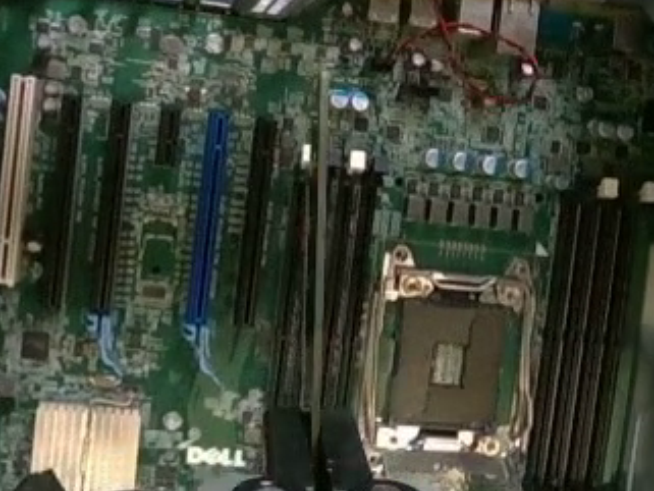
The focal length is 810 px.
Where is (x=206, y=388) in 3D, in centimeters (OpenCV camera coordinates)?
(-5.4, 6.3, 35.6)

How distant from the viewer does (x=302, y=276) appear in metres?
0.358

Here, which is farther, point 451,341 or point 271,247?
point 451,341

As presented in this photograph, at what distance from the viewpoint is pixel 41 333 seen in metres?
0.337

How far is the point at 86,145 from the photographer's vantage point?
33.5 cm

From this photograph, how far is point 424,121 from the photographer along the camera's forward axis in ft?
1.201

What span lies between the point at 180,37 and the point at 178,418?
0.167 metres

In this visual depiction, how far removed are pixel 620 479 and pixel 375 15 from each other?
0.821 feet

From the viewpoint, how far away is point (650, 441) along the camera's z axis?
393mm

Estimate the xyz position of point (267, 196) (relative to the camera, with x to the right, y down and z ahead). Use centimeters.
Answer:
(-2.6, -2.1, 34.9)

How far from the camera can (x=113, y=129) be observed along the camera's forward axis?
33.4cm

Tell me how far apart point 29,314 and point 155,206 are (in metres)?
0.072

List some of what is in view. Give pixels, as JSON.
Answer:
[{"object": "ram", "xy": [320, 239]}]

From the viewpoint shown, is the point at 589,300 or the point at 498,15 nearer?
the point at 498,15

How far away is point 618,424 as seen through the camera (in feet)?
1.322

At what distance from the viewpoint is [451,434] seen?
38.4 cm

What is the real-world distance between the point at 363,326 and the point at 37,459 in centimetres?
15.4

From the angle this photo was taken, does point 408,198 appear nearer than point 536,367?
Yes
